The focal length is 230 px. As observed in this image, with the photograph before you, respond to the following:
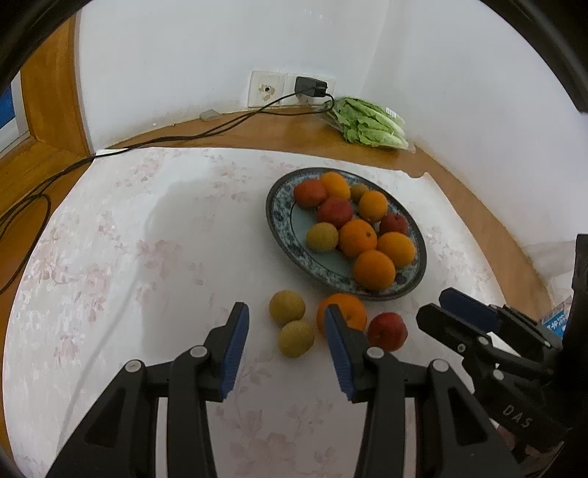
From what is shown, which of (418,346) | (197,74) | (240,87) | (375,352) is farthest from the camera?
(240,87)

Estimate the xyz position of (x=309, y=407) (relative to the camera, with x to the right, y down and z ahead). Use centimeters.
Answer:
(1.6, 10.3, 12.2)

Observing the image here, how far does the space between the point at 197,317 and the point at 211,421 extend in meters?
0.073

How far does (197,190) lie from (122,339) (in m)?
0.167

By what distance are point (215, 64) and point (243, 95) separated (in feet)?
0.325

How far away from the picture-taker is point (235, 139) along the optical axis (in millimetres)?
324

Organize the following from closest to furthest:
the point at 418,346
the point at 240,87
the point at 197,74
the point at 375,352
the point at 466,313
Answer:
the point at 375,352
the point at 466,313
the point at 418,346
the point at 197,74
the point at 240,87

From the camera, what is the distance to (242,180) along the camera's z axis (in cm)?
24.9

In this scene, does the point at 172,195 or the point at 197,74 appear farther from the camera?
the point at 197,74

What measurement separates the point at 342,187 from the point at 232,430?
0.235m

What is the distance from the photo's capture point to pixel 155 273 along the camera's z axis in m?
0.159

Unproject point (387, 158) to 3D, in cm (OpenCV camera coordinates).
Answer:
(21.0, -18.9, 39.9)

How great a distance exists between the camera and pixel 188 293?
0.512ft

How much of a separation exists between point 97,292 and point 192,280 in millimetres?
87

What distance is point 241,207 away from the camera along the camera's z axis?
0.220 metres

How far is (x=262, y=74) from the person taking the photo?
14.41 inches

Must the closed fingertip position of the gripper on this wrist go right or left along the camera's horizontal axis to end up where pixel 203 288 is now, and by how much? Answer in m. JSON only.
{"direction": "left", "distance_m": 0.061}

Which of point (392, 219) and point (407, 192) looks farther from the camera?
point (407, 192)

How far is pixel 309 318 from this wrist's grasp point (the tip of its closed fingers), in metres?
0.040

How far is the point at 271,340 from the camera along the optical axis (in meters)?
0.147

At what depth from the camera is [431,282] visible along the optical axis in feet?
0.681

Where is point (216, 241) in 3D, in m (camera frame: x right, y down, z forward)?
(-0.059, -0.008, 0.189)

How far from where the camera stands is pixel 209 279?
0.166m

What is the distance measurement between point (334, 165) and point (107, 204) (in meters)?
0.306

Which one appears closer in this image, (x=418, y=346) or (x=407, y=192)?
(x=418, y=346)

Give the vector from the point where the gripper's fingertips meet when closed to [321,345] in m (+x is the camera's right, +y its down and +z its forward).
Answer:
(0.027, 0.033, 0.020)

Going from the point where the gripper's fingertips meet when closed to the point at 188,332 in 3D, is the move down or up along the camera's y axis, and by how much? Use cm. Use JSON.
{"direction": "down", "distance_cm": 2.1}
